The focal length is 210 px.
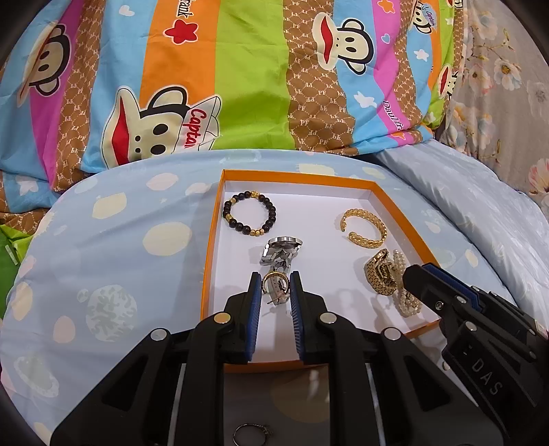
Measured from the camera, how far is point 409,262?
196 mm

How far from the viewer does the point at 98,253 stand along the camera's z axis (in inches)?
5.88

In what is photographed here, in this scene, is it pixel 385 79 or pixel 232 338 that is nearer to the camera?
pixel 232 338

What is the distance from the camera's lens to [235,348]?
0.217ft

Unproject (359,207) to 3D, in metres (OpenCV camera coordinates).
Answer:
(0.115, -0.021, 0.266)

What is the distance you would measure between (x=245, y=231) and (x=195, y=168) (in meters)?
0.15

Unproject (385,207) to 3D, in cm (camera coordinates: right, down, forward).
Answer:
(14.4, -2.0, 24.5)

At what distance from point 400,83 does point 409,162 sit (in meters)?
0.37

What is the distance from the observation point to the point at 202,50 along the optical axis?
272 millimetres

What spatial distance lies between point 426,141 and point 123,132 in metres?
0.92

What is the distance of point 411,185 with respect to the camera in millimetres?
369

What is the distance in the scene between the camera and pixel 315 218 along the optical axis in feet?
0.77

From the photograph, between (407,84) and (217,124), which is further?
(407,84)

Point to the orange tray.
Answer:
(399,209)

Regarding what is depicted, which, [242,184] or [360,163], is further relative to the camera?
[360,163]

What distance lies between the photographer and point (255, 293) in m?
0.10

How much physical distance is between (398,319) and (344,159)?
1.082ft

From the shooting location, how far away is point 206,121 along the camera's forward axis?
32.4 cm
